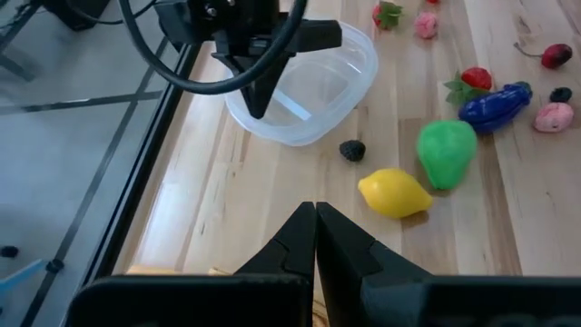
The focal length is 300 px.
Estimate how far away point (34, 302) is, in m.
1.536
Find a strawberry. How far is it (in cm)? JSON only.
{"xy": [477, 77], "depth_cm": 29.5}
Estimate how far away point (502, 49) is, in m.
0.338
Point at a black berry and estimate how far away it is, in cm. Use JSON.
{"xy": [351, 148], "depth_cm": 31.3}
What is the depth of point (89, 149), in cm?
207.1
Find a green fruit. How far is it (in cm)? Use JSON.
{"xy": [447, 141], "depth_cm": 24.8}
